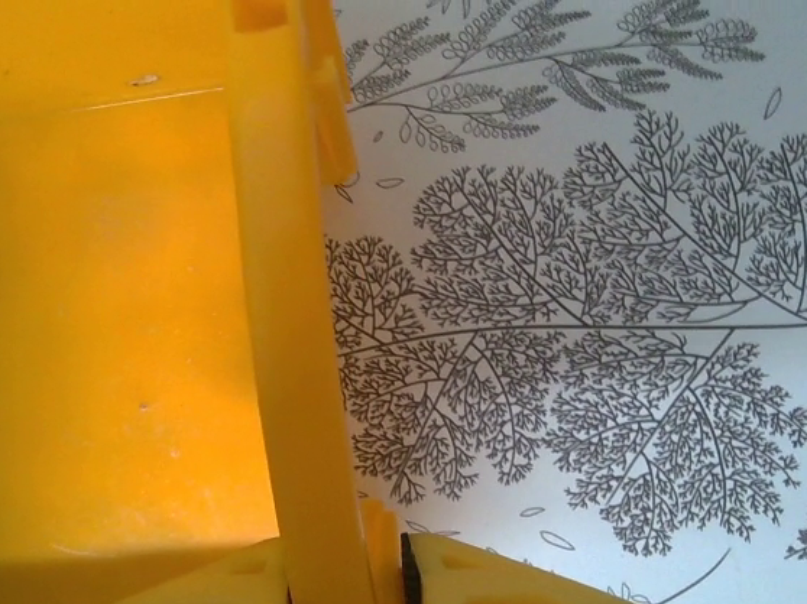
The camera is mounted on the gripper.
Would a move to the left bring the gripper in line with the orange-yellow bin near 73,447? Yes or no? yes
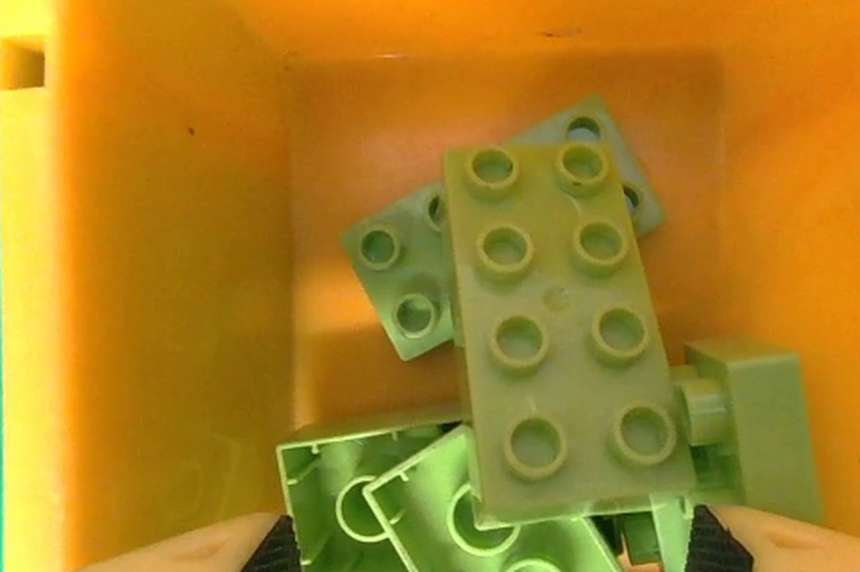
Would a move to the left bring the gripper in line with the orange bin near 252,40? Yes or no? yes
